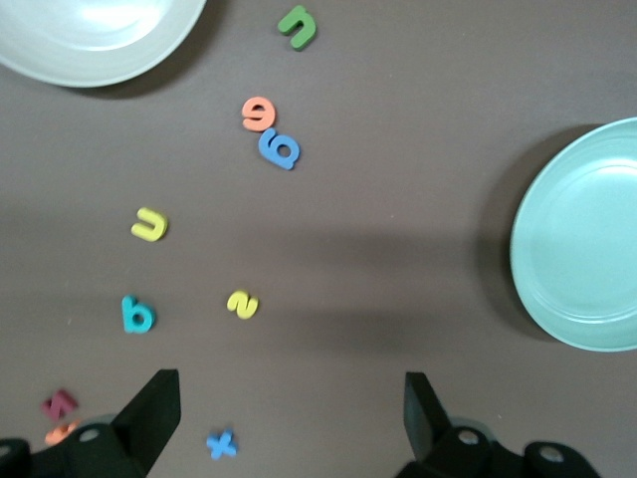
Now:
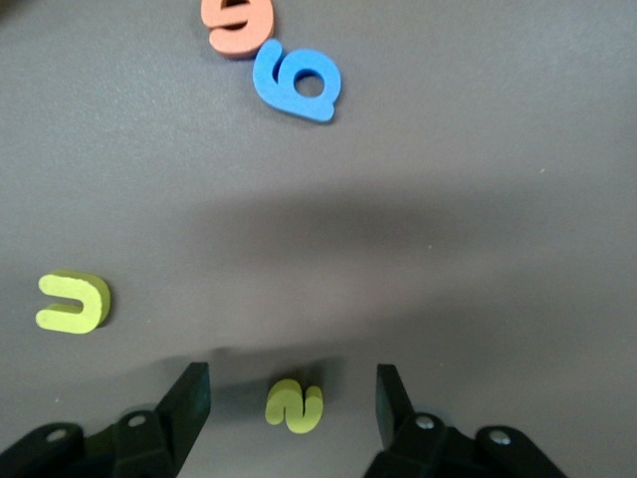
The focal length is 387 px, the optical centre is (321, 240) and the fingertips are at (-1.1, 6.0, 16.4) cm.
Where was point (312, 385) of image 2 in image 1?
[254, 296]
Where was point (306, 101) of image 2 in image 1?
[280, 158]
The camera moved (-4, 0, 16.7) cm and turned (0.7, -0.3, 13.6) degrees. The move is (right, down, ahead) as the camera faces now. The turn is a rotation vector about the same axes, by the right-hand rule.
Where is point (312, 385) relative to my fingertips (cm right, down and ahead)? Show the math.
Same point in image 1: (254, 296)
Lens distortion: small
With the camera's turn undone = (254, 296) rotated by (-0.7, 0.3, -13.6) degrees = (272, 315)
Parallax in y = 315 - 385 = -70 px
Pixels from centre = 315 - 240 = 75 px
Depth = (focal length * move down - pixels from centre * move ahead) / parallax = (387 * 0 - 75 * 16.7) / (-70) = (0 - 1252.5) / (-70) = -1252.5 / (-70) = 17.9 cm
Right of the camera = (x - centre x) * depth / focal length = (312 - 321) * 17.9 / 387 = -0.4 cm
Down from the camera = (y - centre y) * depth / focal length = (385 - 240) * 17.9 / 387 = 6.7 cm
Offset = (right, down, depth) - fingertips = (-0.4, 6.7, 17.9) - (-1.1, 6.0, 16.4) = (0.7, 0.7, 1.5) cm
Is that point where the fingertips would close? maybe
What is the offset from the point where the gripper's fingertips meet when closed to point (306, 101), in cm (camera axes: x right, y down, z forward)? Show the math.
Same point in image 1: (280, 158)
Lens distortion: small
With the camera's turn undone = (280, 158) rotated by (-0.7, 0.3, -13.6) degrees = (265, 175)
Parallax in y = 175 - 101 = 74 px
Pixels from centre = 175 - 240 = -65 px
Depth = (focal length * move down - pixels from centre * move ahead) / parallax = (387 * 0 - (-65) * 16.7) / 74 = (0 - (-1085.5)) / 74 = 1085.5 / 74 = 14.7 cm
Right of the camera = (x - centre x) * depth / focal length = (306 - 321) * 14.7 / 387 = -0.6 cm
Down from the camera = (y - centre y) * depth / focal length = (101 - 240) * 14.7 / 387 = -5.3 cm
Offset = (right, down, depth) - fingertips = (-0.6, -5.3, 14.7) - (-1.1, 6.0, 16.4) = (0.5, -11.3, -1.7) cm
Is that point where the fingertips would close? no
